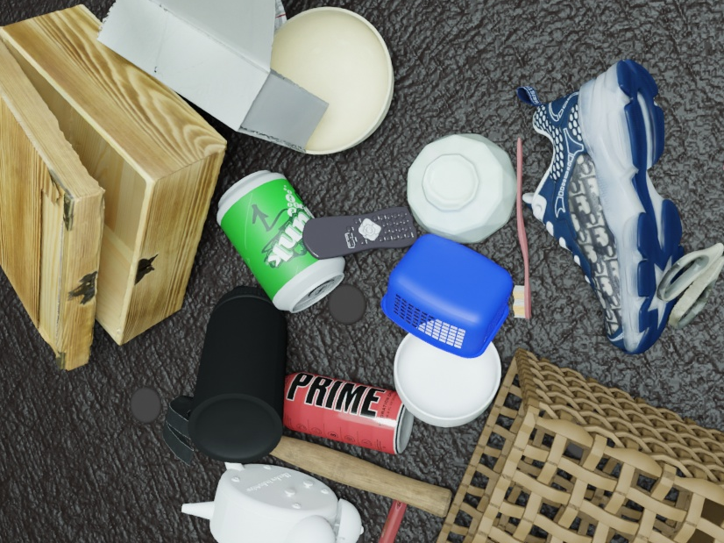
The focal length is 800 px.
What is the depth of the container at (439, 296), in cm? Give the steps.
Edges: (395, 266), (503, 324)
Real size across the view ≈ 12.0 cm
Apparent size = √((503 − 395)² + (324 − 266)²) = 123 px
Distance = focal length × real size ÷ apparent size = 800 × 12.0 ÷ 123 = 78.0 cm
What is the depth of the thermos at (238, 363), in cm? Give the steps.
Edges: (242, 286), (233, 462)
Real size across the view ≈ 18.0 cm
Apparent size = √((242 − 233)² + (462 − 286)²) = 176 px
Distance = focal length × real size ÷ apparent size = 800 × 18.0 ÷ 176 = 81.8 cm
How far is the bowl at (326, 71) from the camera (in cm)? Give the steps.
Edges: (332, 6), (332, 154)
Real size across the view ≈ 15.6 cm
Apparent size = 154 − 6 = 148 px
Distance = focal length × real size ÷ apparent size = 800 × 15.6 ÷ 148 = 84.3 cm
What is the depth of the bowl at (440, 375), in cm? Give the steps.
Edges: (393, 376), (501, 376)
Real size across the view ≈ 10.7 cm
Apparent size = 501 − 393 = 108 px
Distance = focal length × real size ÷ apparent size = 800 × 10.7 ÷ 108 = 79.3 cm
